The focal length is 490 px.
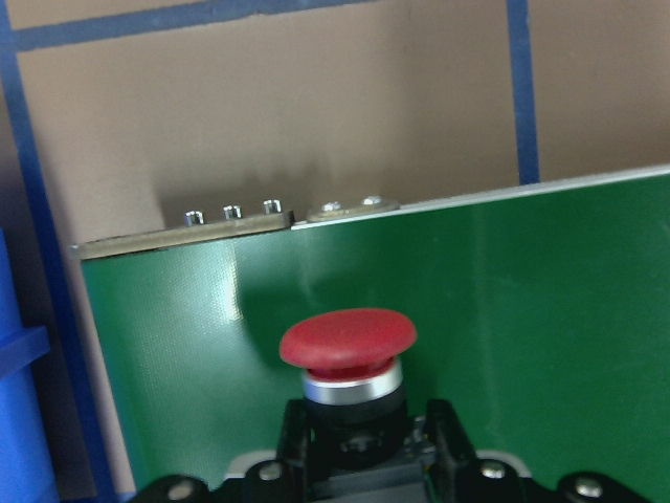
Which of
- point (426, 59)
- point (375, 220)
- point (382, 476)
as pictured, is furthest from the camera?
point (426, 59)

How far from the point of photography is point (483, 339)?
17.9 cm

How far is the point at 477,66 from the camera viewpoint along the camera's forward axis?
9.02 inches

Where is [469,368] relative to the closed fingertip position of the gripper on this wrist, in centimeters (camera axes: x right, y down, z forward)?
(3.6, -1.5, 2.0)

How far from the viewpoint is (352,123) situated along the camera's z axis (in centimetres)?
23.3

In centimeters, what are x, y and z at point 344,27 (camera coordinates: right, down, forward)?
(0.3, -10.5, 22.6)

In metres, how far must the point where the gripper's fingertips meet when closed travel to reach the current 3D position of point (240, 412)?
0.05

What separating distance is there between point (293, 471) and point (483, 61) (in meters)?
0.20

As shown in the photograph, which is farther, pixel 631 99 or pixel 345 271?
pixel 631 99

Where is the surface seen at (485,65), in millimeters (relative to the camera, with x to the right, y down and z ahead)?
(70, -89, 229)

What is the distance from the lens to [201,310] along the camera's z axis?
0.577ft

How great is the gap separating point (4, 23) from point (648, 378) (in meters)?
0.32

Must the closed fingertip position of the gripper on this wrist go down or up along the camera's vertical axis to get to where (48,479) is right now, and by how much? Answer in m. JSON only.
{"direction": "down", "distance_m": 0.060}

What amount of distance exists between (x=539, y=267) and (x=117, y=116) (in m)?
0.20

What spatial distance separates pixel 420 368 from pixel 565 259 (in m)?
0.07

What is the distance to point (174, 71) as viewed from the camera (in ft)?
0.75

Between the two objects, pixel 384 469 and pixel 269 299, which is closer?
pixel 384 469

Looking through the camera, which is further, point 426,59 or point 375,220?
point 426,59

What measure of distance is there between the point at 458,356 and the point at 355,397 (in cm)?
5.6

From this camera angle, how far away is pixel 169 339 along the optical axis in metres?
0.18

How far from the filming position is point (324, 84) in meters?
0.23

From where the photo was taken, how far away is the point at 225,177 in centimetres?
23.6

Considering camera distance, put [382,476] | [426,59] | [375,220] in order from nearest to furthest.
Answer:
[382,476]
[375,220]
[426,59]

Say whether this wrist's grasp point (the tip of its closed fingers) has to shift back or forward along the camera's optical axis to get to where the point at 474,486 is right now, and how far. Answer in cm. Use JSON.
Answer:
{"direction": "back", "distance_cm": 5.3}

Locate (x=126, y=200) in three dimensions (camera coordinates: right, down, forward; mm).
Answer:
(-103, -26, 237)

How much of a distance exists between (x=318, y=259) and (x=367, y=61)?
0.360 ft

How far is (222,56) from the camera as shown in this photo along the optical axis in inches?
8.96
